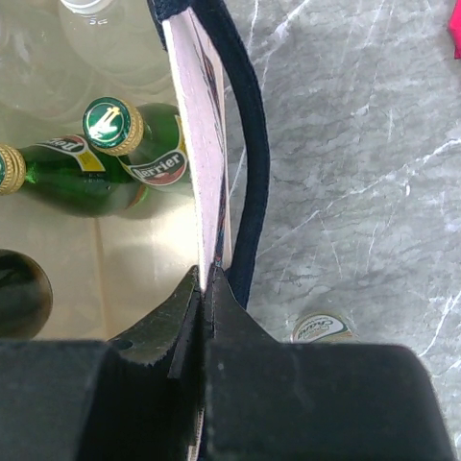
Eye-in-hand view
Test item: indicate whether the Perrier bottle at (61, 172) is located left or right of the gripper. Left.
How far left/right must the TCP travel to sit in line with the green cap at (112, 124)? 4.7 centimeters to the left.
